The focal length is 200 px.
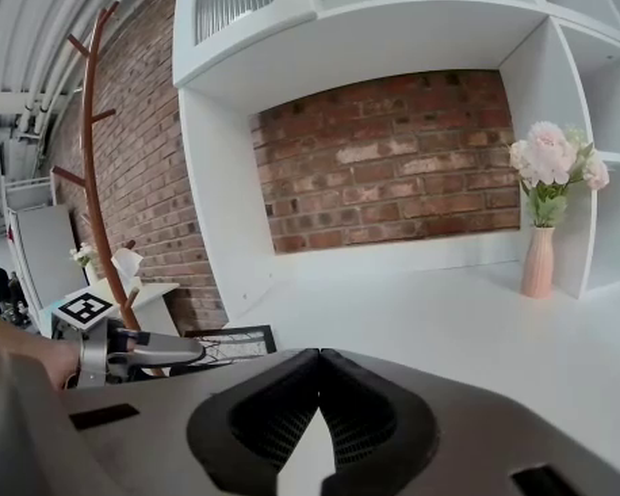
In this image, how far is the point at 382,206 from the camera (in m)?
0.554

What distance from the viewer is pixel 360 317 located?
0.360 meters

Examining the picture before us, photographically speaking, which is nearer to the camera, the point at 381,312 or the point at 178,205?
the point at 381,312

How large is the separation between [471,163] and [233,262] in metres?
0.666

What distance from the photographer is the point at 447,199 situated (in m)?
0.491

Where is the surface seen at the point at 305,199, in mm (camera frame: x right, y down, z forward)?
(-15, -148, 620)

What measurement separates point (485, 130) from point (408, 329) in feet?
1.857

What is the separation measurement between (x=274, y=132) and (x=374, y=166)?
0.327 m

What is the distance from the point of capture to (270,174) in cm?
63.2

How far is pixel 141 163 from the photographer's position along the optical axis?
2.660 feet

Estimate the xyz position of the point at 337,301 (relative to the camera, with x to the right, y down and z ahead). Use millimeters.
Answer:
(60, 116, 433)

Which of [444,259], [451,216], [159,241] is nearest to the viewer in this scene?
[444,259]

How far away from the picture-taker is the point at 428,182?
0.497 meters

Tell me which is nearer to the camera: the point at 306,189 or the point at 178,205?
the point at 306,189

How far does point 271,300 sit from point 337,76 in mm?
562

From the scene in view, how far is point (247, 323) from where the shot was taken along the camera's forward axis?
41.3 centimetres

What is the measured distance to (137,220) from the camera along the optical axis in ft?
3.010

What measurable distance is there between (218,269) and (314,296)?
0.739ft

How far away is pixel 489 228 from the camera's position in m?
0.468

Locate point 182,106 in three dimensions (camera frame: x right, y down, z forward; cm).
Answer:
(-25.9, -28.2, 32.6)

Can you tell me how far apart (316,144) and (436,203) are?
38.5 centimetres

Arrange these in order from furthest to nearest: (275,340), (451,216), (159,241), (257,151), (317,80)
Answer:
1. (159,241)
2. (257,151)
3. (451,216)
4. (317,80)
5. (275,340)
